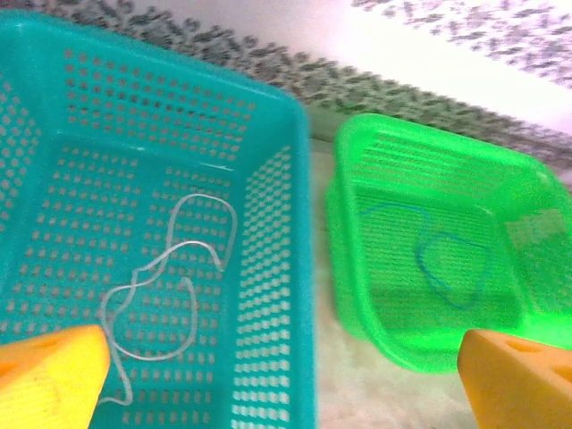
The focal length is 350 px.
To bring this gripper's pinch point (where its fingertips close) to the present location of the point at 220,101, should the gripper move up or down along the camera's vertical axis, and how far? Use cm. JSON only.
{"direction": "up", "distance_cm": 14.4}

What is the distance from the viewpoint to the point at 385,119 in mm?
392

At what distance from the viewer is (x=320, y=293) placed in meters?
0.383

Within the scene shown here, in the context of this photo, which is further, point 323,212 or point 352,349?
point 323,212

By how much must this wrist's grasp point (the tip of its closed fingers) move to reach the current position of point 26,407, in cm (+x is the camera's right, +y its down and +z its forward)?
(-5.0, 0.2, -2.7)

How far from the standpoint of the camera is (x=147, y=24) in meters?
0.336

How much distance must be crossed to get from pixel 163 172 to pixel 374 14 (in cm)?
26.5

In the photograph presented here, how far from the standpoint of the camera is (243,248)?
13.82 inches

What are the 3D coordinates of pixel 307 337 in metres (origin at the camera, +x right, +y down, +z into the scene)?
(0.019, 0.084, 0.245)

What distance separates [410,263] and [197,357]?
0.924ft

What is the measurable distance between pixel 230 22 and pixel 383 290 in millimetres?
331

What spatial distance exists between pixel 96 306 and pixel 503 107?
548mm

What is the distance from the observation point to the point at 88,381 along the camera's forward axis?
0.285ft

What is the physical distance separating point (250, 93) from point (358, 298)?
0.682ft

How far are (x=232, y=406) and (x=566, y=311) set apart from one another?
1.438 ft

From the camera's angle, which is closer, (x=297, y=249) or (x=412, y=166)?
(x=297, y=249)

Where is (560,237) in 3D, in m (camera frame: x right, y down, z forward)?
(0.380, 0.027, 0.470)

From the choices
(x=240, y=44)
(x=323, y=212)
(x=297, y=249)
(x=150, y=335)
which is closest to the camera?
(x=297, y=249)

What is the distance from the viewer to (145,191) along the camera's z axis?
350mm

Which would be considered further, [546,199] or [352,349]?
[546,199]

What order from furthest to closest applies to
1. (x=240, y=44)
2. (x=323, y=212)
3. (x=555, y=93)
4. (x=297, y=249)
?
1. (x=555, y=93)
2. (x=323, y=212)
3. (x=240, y=44)
4. (x=297, y=249)

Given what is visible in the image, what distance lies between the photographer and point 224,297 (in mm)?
336

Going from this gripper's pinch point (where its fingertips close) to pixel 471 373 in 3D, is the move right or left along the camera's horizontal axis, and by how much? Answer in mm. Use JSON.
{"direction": "right", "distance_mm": 49}

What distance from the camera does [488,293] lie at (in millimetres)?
476

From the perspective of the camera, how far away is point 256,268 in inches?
12.53

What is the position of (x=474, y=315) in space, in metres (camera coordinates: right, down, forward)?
(0.250, 0.126, 0.450)

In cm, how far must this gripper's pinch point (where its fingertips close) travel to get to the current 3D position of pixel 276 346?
18.0
